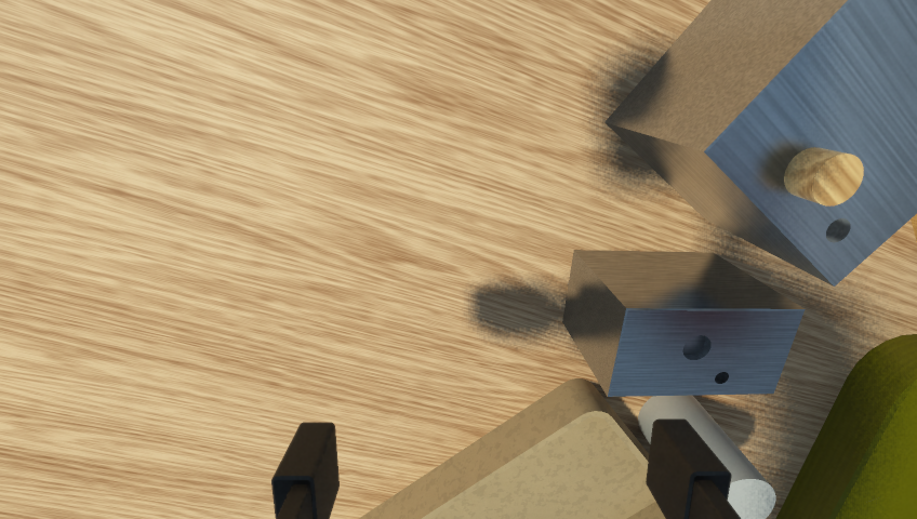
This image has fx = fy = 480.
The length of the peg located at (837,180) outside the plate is 1.0 cm.
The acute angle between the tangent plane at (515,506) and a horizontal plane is 0 deg.
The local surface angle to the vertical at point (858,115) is 90 deg.
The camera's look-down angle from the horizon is 67 deg.
